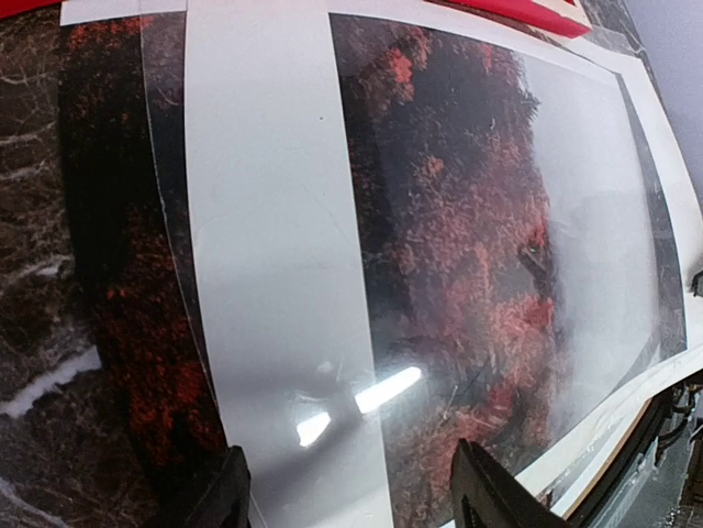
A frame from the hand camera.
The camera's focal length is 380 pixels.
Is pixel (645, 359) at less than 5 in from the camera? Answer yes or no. No
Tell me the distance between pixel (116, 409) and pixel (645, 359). 14.2 in
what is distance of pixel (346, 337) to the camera 4.5 in
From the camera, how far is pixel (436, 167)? 5.3 in
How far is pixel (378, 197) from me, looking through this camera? 4.8 in
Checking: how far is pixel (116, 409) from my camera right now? 3.3 in
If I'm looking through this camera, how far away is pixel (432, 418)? 5.1 in
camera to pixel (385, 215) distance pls 4.8 in
